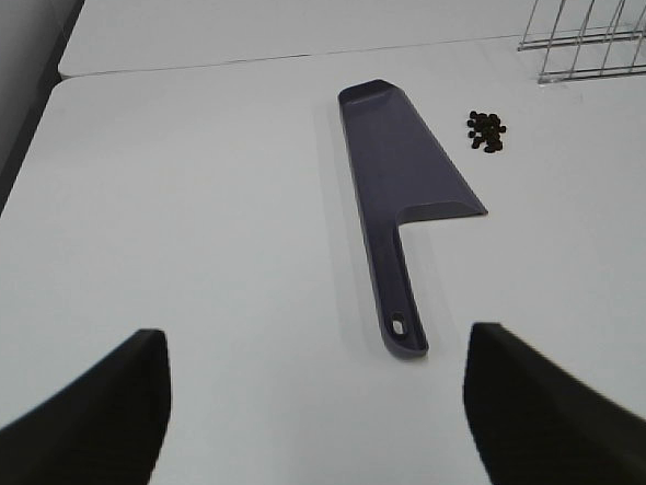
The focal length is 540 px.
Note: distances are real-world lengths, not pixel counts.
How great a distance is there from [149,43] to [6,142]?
21.7 centimetres

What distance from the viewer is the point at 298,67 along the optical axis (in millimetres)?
649

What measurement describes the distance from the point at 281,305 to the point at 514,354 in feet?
1.097

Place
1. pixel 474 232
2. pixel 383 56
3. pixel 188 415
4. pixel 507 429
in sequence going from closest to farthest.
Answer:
1. pixel 507 429
2. pixel 188 415
3. pixel 474 232
4. pixel 383 56

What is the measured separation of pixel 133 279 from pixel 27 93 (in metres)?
0.424

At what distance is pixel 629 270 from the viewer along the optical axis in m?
0.437

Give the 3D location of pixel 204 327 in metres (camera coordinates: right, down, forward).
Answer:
(-0.092, 0.066, 0.418)

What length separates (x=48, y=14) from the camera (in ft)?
2.627

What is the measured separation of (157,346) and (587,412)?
78mm

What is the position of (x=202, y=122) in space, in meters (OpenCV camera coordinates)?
(-0.133, -0.132, 0.587)

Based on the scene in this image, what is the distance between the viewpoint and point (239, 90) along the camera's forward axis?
2.046 ft

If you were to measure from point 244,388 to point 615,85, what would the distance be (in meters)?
0.509

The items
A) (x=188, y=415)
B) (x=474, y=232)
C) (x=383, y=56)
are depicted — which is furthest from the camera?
(x=383, y=56)

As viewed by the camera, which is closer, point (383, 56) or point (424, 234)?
point (424, 234)

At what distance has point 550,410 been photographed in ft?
0.282

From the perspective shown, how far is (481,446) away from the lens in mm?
115

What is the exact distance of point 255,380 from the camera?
38.8 cm

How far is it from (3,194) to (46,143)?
4.68 inches

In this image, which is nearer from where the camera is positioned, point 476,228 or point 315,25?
point 476,228

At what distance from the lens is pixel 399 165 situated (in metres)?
0.526

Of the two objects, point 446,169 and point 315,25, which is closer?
point 446,169

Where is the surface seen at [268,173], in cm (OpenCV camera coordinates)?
(-5.3, -6.8, 52.9)

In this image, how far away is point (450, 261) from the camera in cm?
45.0
